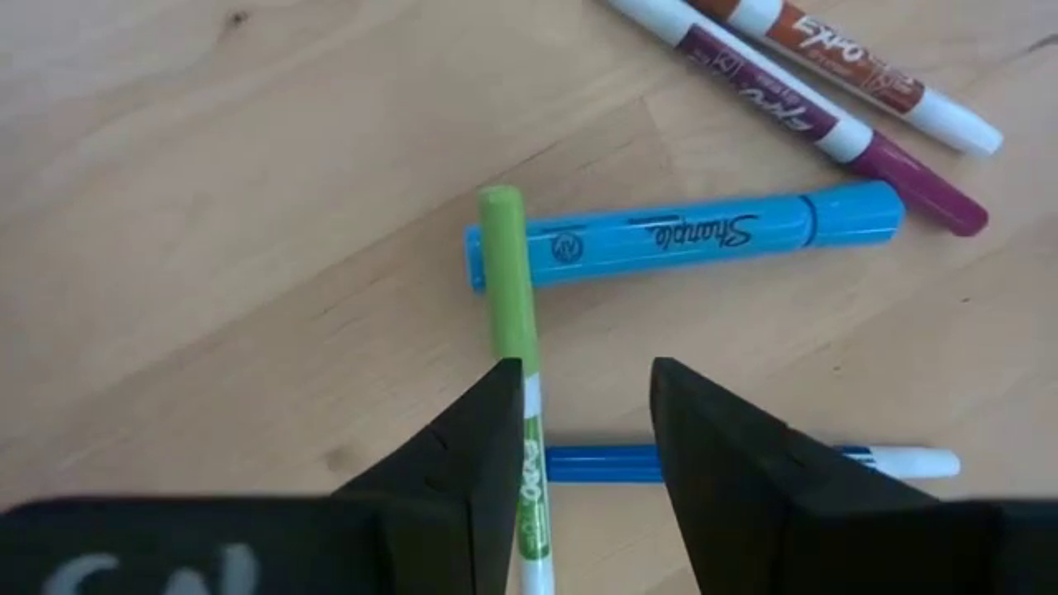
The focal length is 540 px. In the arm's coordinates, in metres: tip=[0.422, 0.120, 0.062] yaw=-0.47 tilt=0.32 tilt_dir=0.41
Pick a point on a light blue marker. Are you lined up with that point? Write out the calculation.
Light blue marker: pixel (592, 245)
Going straight down, the gripper lands at: (546, 354)
Offset right in the picture ≈ 0.013 m
Offset up in the picture ≈ 0.028 m
Picture right, in the arm's axes = (cos(yaw), sin(yaw)) = (cos(-0.47), sin(-0.47)) = (0.892, -0.453)
Picture up, in the arm's axes = (-sin(yaw), cos(yaw)) = (0.453, 0.892)
Move = offset right * picture right + offset up * picture up = 0.013 * (0.892, -0.453) + 0.028 * (0.453, 0.892) = (0.024, 0.019) m
Target = tip + move = (0.422, 0.120) + (0.024, 0.019) = (0.446, 0.139) m
Length of the move = sqrt(0.024^2 + 0.019^2) = 0.031 m
Lined up (within 0.02 m)? 0.031 >= 0.02, so no
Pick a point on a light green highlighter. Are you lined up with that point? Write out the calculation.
Light green highlighter: pixel (513, 314)
Going straight down, the gripper lands at: (546, 354)
Offset right in the picture ≈ -0.009 m
Offset up in the picture ≈ 0.011 m
Picture right, in the arm's axes = (cos(yaw), sin(yaw)) = (cos(-0.47), sin(-0.47)) = (0.892, -0.453)
Picture up, in the arm's axes = (-sin(yaw), cos(yaw)) = (0.453, 0.892)
Move = offset right * picture right + offset up * picture up = -0.009 * (0.892, -0.453) + 0.011 * (0.453, 0.892) = (-0.003, 0.014) m
Target = tip + move = (0.422, 0.120) + (-0.003, 0.014) = (0.419, 0.134) m
Length of the move = sqrt((-0.003)^2 + 0.014^2) = 0.014 m
Lined up (within 0.02 m)? 0.014 < 0.02, so yes
